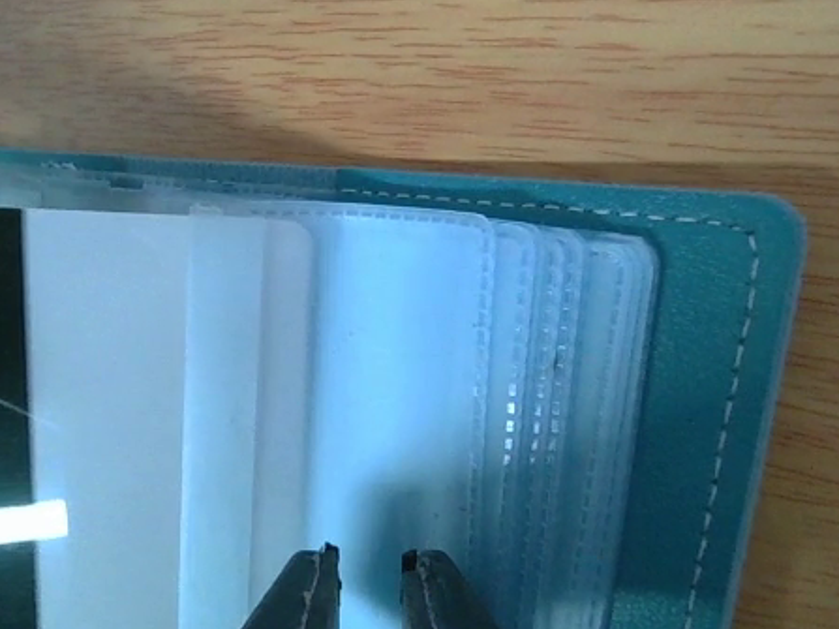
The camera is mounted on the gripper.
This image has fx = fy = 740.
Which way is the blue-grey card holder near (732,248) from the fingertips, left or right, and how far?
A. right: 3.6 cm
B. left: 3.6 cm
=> A. right: 3.6 cm
